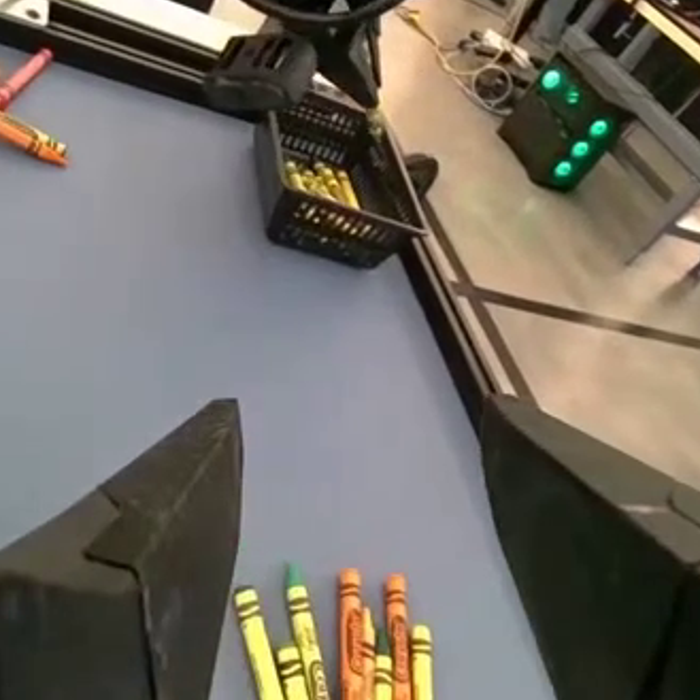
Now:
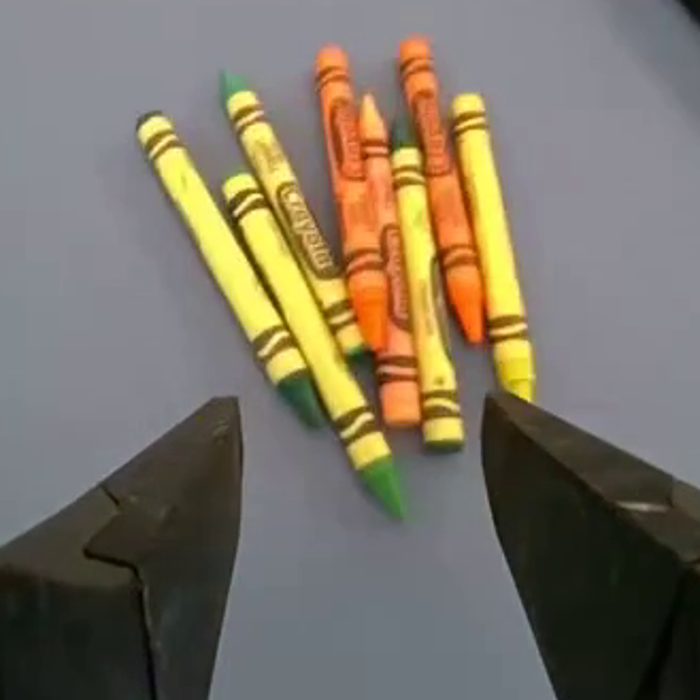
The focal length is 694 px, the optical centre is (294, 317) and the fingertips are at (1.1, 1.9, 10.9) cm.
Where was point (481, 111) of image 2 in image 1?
[428, 640]
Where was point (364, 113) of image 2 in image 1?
[365, 623]
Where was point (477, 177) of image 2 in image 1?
[420, 689]
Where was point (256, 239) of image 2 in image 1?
[293, 697]
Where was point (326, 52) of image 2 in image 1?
[349, 571]
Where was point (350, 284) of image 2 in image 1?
out of view
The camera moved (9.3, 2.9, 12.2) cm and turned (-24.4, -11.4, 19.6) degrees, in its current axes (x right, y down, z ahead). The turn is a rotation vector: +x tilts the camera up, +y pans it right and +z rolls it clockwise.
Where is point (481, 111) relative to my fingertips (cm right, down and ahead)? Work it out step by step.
Match in image 1: (428, 640)
Lens distortion: small
Without the rotation = (428, 640) rotated by (24.4, 11.4, -19.6) degrees = (612, 254)
Parallax in y = 254 - 111 = 143 px
Pixels from centre = 254 - 317 = -63 px
Depth = (focal length * move down - pixels from centre * move ahead) / parallax = (694 * 2.9 - (-63) * 12.2) / 143 = (2012.6 - (-768.6)) / 143 = 2781.2 / 143 = 19.4 cm
Right of the camera = (x - centre x) * depth / focal length = (481 - 294) * 19.4 / 694 = 5.2 cm
Down from the camera = (y - centre y) * depth / focal length = (111 - 317) * 19.4 / 694 = -5.8 cm
From the fingertips = (right, down, depth) - fingertips = (5.2, -5.8, 19.4) - (1.1, 1.9, 10.9) = (4.1, -7.7, 8.5) cm
Between the fingers? no
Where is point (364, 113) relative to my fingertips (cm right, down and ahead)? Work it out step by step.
Match in image 1: (365, 623)
Lens distortion: small
Without the rotation = (365, 623) rotated by (24.4, 11.4, -19.6) degrees = (545, 258)
Parallax in x = 545 - 364 = 181 px
Pixels from centre = 545 - 294 = 251 px
Depth = (focal length * move right - pixels from centre * move ahead) / parallax = (694 * 9.3 - 251 * 12.2) / 181 = (6454.2 - 3062.2) / 181 = 3392 / 181 = 18.7 cm
Right of the camera = (x - centre x) * depth / focal length = (364 - 294) * 18.7 / 694 = 1.9 cm
Down from the camera = (y - centre y) * depth / focal length = (113 - 317) * 18.7 / 694 = -5.5 cm
From the fingertips = (right, down, depth) - fingertips = (1.9, -5.5, 18.7) - (1.1, 1.9, 10.9) = (0.8, -7.4, 7.8) cm
Between the fingers? no
